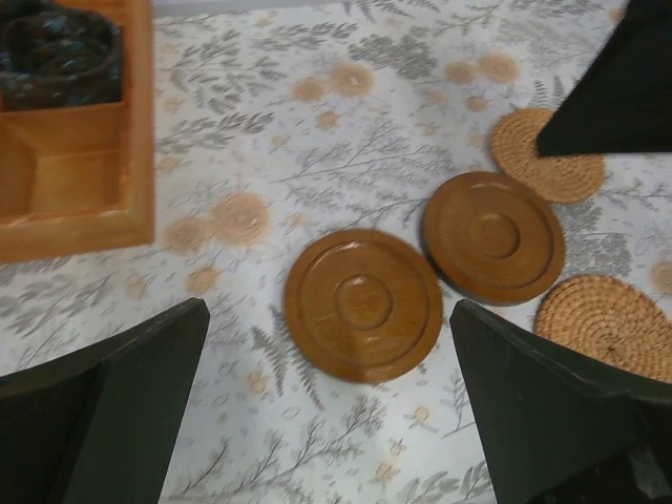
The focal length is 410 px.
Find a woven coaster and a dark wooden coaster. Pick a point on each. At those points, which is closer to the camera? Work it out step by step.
Woven coaster: at (565, 179), depth: about 33.7 cm
Dark wooden coaster: at (362, 294), depth: about 28.5 cm
Compare the depths: 28.5 < 33.7
Answer: dark wooden coaster
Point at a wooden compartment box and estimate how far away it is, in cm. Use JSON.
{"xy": [76, 165], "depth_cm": 31.5}
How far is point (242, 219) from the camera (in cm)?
30.9
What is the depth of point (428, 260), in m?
0.303
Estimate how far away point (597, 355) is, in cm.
28.0
